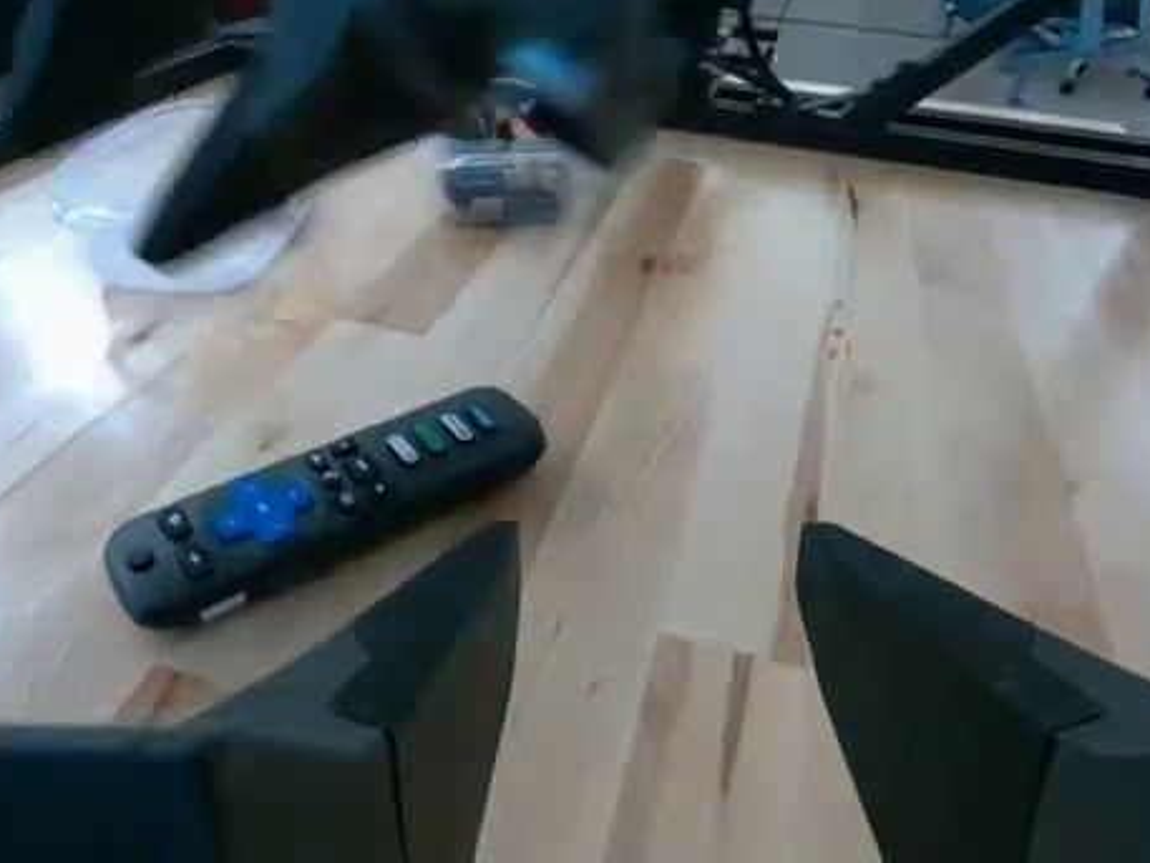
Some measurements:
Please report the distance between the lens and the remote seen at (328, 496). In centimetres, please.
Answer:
25.3 cm.
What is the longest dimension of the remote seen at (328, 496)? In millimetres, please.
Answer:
139 mm.
